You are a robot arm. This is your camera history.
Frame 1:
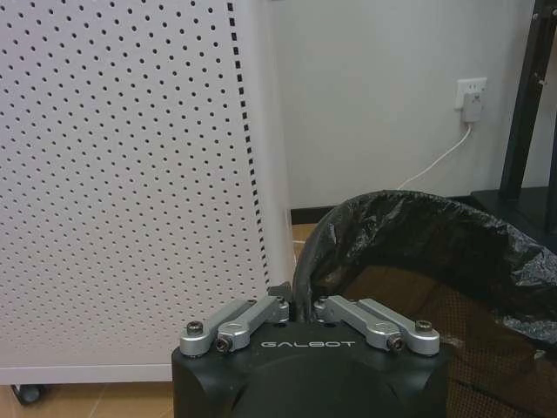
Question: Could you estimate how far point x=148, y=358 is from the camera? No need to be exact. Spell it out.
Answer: Fifty-six centimetres.

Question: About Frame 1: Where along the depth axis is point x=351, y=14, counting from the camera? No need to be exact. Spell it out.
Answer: Ninety-two centimetres.

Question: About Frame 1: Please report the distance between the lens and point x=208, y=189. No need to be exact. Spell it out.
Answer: Forty-three centimetres.

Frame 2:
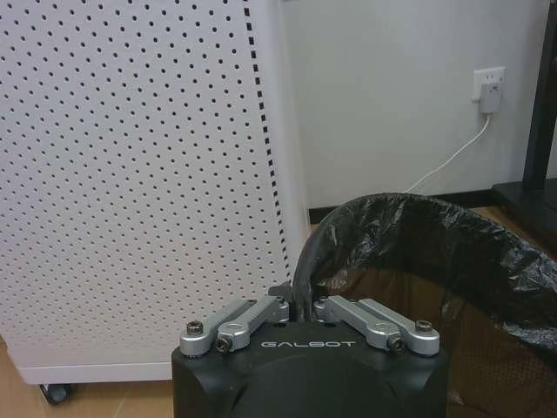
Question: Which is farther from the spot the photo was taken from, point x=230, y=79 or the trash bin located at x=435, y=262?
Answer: Point x=230, y=79.

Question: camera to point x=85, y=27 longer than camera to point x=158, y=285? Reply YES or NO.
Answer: NO.

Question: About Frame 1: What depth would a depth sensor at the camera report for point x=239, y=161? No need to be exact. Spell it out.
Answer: Forty-one centimetres.

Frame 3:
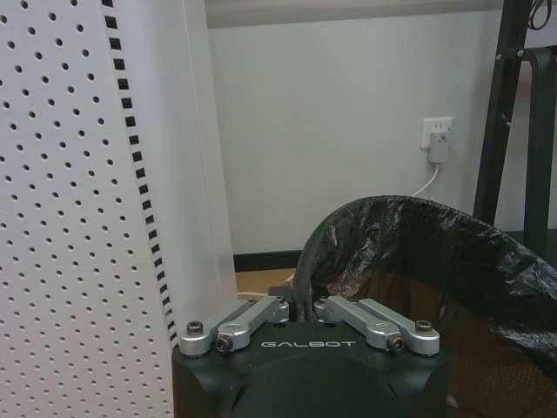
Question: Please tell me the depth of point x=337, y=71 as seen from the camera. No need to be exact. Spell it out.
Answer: Eighty-seven centimetres.

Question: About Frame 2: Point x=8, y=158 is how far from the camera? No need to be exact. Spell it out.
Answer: Forty-four centimetres.

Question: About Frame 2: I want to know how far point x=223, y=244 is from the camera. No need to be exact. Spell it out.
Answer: Forty-seven centimetres.

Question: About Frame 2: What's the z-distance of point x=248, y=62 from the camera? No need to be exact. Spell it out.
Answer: Thirty-seven centimetres.

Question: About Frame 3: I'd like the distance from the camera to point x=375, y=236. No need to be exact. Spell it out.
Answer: Twenty-nine centimetres.

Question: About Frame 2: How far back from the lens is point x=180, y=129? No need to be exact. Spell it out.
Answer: Forty-one centimetres.

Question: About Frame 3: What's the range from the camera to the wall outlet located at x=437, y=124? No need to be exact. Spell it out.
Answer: Ninety-two centimetres.

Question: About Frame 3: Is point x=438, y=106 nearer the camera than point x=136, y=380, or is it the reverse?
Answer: Point x=136, y=380.

